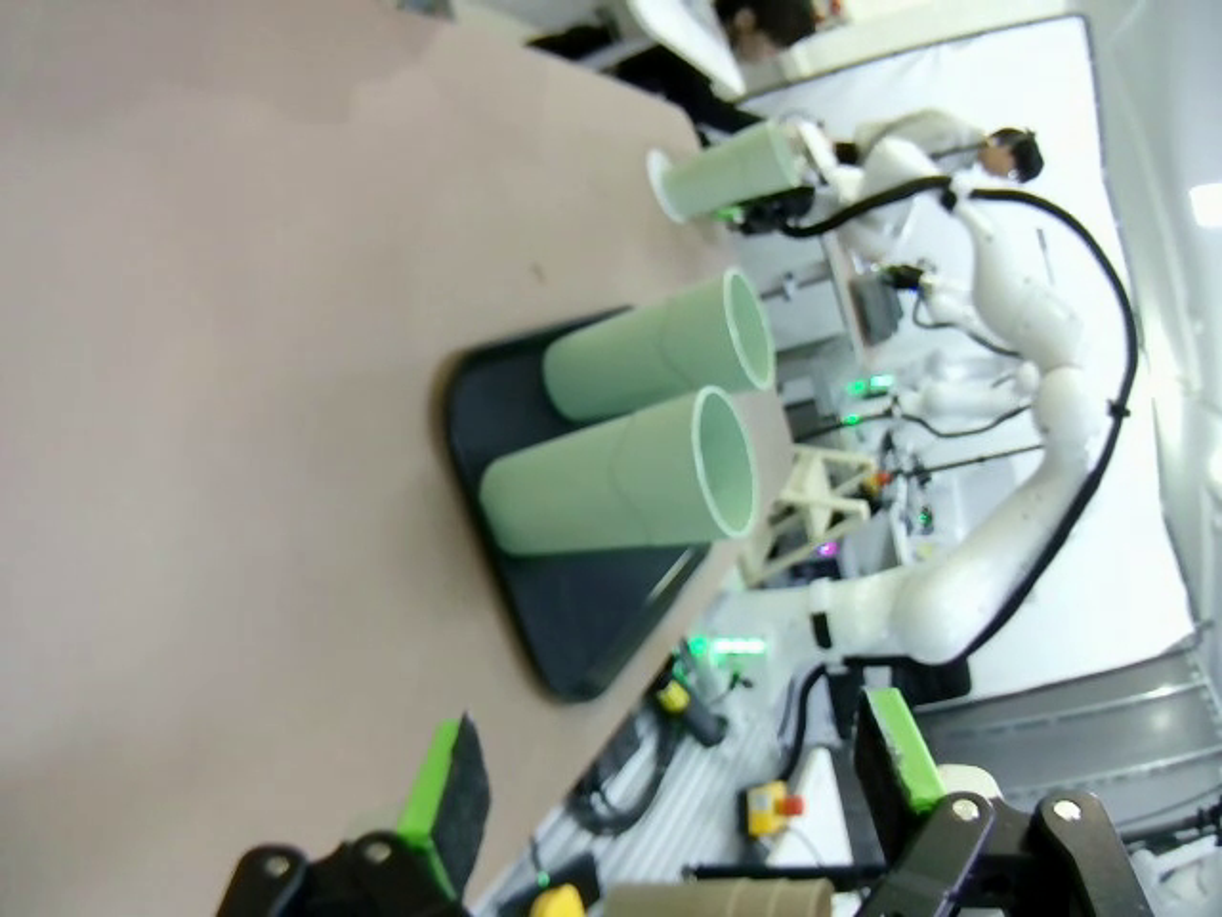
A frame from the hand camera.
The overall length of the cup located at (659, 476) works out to 17.0 cm.
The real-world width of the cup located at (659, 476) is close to 7.2 cm.
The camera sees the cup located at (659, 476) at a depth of 36.7 cm.
